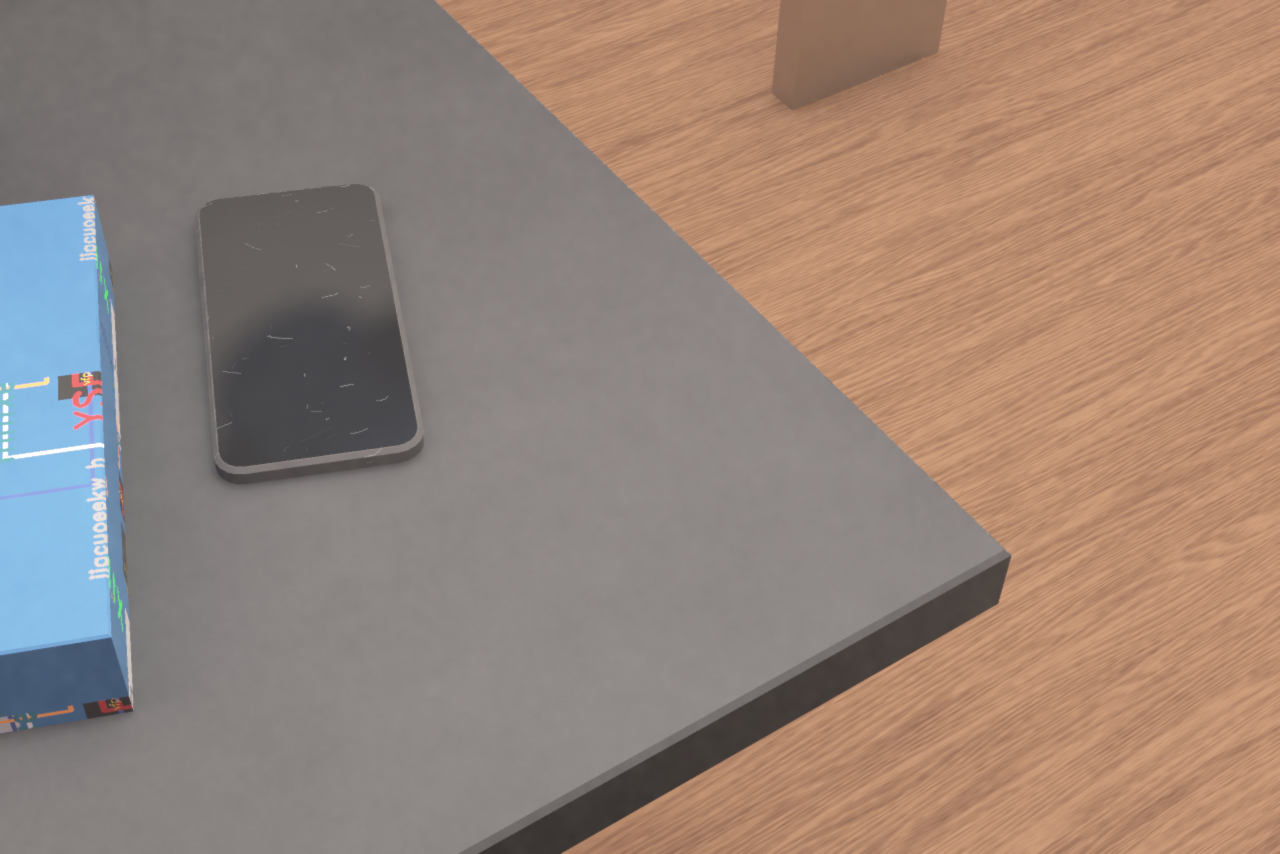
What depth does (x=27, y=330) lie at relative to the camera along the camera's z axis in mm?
601

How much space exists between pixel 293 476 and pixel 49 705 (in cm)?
11.6

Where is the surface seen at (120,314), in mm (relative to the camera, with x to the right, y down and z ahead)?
(-191, -41, 663)

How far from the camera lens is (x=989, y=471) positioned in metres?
1.67

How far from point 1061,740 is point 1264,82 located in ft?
3.27

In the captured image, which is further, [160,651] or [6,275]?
[6,275]

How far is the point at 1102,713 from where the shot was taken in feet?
4.87

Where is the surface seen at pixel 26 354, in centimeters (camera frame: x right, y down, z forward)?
(-20.1, -2.4, 59.3)

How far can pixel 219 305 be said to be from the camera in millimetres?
656

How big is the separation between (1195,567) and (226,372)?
1162 mm

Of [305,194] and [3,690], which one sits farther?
[305,194]

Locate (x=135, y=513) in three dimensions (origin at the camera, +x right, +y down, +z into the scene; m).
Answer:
(-0.167, 0.029, 0.597)

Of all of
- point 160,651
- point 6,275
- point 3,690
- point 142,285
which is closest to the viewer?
point 3,690

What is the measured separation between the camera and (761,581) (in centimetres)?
58.4

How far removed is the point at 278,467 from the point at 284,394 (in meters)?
0.03

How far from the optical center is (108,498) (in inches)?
21.98

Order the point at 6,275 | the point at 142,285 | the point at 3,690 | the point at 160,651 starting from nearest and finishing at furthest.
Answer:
the point at 3,690 < the point at 160,651 < the point at 6,275 < the point at 142,285

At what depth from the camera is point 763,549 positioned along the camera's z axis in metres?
0.59

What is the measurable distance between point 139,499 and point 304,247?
5.00 inches

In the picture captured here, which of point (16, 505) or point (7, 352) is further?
point (7, 352)

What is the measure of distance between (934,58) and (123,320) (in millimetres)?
1606

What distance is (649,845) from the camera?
4.550 ft

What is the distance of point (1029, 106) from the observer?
81.19 inches
